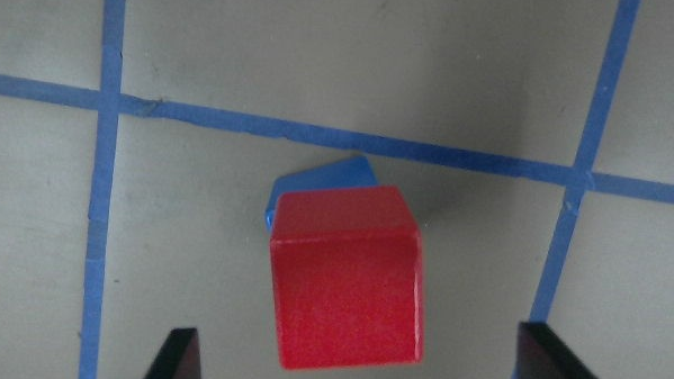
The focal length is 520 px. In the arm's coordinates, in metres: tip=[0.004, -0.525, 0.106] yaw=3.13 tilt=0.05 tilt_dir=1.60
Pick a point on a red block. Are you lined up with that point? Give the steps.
Red block: at (344, 247)
Where the gripper would land: (353, 325)
Gap right in the image ≈ -0.002 m
Gap up in the image ≈ 0.027 m
Image right, in the arm's axes = (cos(yaw), sin(yaw)) = (cos(3.13), sin(3.13)) = (-1.000, 0.012)
Image up, in the arm's axes = (-sin(yaw), cos(yaw)) = (-0.012, -1.000)
Move = gap right × image right + gap up × image up = -0.002 × (-1.000, 0.012) + 0.027 × (-0.012, -1.000) = (0.002, -0.027) m
New position = tip + move = (0.004, -0.525) + (0.002, -0.027) = (0.006, -0.552) m
Distance to move = √(0.002² + (-0.027)²) = 0.027 m
Lined up (within 0.02 m)? 0.027 ≥ 0.02, so no
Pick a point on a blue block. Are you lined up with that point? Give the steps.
Blue block: at (352, 172)
Where the gripper would land: (353, 325)
Gap right in the image ≈ 0.006 m
Gap up in the image ≈ 0.034 m
Image right, in the arm's axes = (cos(yaw), sin(yaw)) = (cos(3.13), sin(3.13)) = (-1.000, 0.012)
Image up, in the arm's axes = (-sin(yaw), cos(yaw)) = (-0.012, -1.000)
Move = gap right × image right + gap up × image up = 0.006 × (-1.000, 0.012) + 0.034 × (-0.012, -1.000) = (-0.006, -0.034) m
New position = tip + move = (0.004, -0.525) + (-0.006, -0.034) = (-0.002, -0.559) m
Distance to move = √((-0.006)² + (-0.034)²) = 0.035 m
Lined up (within 0.02 m)? 0.035 ≥ 0.02, so no
